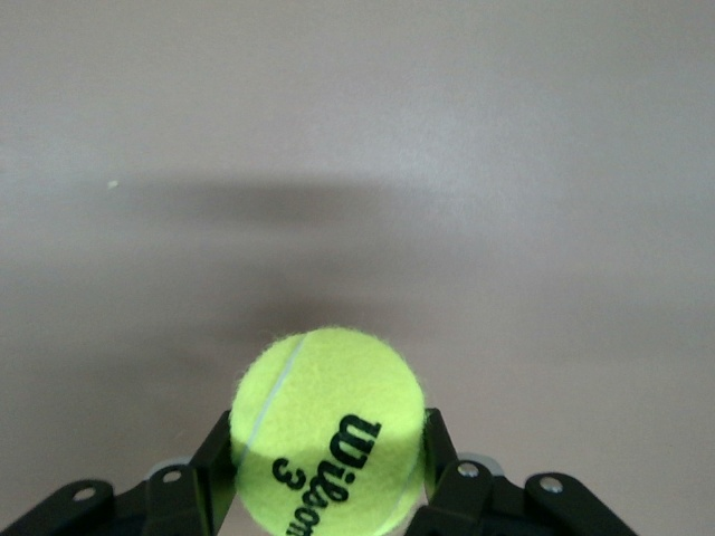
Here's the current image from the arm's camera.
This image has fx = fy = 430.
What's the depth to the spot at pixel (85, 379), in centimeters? 33.6 cm
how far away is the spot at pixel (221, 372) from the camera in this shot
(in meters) 0.335 m
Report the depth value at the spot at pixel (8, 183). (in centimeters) 30.9 cm
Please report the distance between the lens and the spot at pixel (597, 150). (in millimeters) 305 mm
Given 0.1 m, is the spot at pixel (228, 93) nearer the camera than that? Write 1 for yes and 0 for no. 0
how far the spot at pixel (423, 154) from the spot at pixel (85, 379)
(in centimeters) 31.1 cm
